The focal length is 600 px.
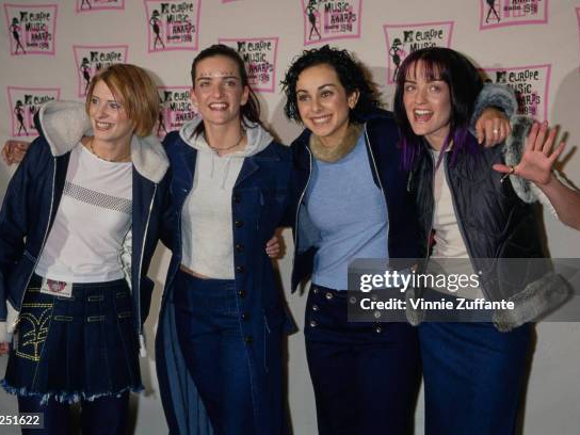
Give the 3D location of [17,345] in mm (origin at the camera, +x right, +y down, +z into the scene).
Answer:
(-978, 461, 2164)

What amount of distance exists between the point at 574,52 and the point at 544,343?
1.31 m

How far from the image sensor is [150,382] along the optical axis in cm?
317

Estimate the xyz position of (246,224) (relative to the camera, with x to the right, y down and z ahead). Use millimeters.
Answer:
(-165, 27, 2306)

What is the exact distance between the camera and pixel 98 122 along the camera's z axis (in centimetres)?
221

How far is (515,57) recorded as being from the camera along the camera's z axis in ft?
8.80

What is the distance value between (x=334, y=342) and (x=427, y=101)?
0.94 meters

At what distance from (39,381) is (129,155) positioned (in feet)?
2.88

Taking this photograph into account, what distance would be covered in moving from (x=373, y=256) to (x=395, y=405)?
1.84 ft

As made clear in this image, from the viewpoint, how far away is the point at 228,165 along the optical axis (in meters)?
2.35

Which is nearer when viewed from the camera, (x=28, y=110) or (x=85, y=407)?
(x=85, y=407)

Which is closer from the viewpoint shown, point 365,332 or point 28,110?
point 365,332

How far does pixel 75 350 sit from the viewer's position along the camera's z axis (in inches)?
84.3

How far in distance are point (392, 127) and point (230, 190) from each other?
0.67 m

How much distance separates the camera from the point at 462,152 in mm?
2056

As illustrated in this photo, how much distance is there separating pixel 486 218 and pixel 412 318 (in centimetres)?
48

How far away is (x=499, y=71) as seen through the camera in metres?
2.70

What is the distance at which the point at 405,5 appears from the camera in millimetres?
2759

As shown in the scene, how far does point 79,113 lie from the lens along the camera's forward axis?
2.28 m

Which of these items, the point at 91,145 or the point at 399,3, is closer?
the point at 91,145

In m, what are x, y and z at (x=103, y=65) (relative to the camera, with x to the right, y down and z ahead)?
(-0.95, -0.78, 3.08)
